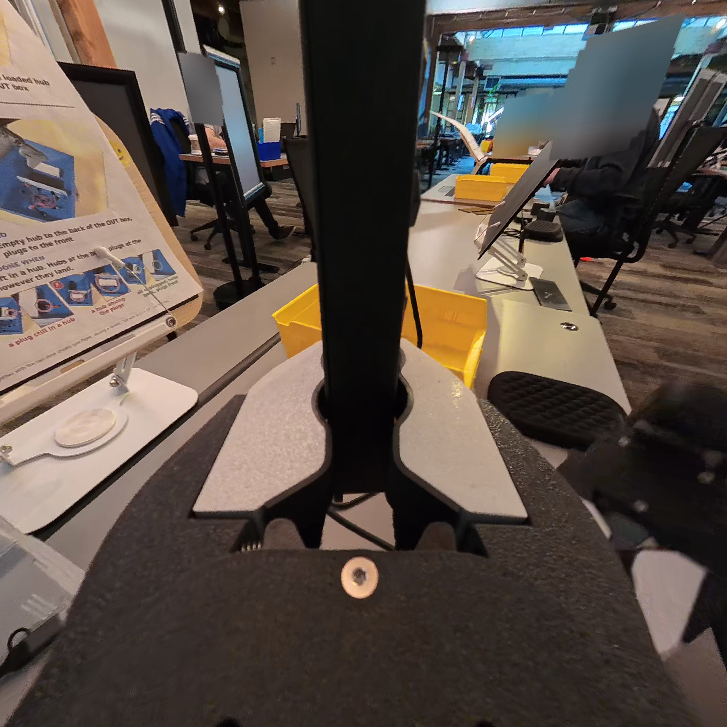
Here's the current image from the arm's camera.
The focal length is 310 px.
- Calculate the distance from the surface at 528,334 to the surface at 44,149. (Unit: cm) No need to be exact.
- 73 cm
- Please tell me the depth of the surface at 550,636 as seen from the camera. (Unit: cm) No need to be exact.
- 4 cm
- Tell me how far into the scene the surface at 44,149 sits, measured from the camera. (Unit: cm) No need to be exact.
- 28 cm
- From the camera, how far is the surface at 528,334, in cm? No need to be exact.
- 63 cm
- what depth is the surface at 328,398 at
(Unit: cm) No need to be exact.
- 9 cm
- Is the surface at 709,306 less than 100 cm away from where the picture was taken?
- no
